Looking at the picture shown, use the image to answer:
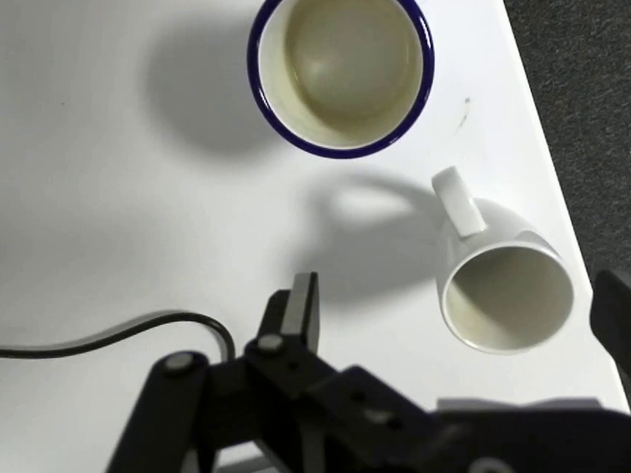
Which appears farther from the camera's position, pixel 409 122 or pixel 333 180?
pixel 333 180

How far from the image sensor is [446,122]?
327 mm

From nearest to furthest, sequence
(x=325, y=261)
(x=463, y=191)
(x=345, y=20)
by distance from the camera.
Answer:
(x=463, y=191), (x=345, y=20), (x=325, y=261)

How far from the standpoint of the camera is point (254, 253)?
38.5 centimetres

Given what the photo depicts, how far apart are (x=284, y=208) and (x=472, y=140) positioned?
140mm

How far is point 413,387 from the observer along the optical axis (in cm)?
42.2

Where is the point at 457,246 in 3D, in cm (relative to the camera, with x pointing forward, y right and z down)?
(27.2, 7.9, 0.6)

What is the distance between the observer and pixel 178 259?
0.40 meters

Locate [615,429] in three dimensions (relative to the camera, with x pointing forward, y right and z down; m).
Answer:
(0.079, 0.049, 0.031)

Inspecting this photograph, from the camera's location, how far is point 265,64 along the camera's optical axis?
26.3cm

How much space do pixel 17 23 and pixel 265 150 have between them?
17.4cm

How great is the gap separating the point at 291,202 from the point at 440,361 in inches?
7.09

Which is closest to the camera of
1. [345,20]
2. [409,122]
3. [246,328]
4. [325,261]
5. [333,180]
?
[409,122]

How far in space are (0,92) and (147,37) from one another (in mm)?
113

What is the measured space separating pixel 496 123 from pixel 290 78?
5.42 inches

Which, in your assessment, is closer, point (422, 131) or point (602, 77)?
point (422, 131)

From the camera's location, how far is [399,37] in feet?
1.00

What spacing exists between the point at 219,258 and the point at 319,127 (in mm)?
141

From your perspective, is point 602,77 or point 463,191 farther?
point 602,77

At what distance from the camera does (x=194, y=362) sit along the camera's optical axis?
11.0 cm

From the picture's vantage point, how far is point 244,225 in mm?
377

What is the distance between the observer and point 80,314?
1.389 ft

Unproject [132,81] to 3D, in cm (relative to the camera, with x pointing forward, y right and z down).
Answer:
(34.2, -12.1, -10.3)
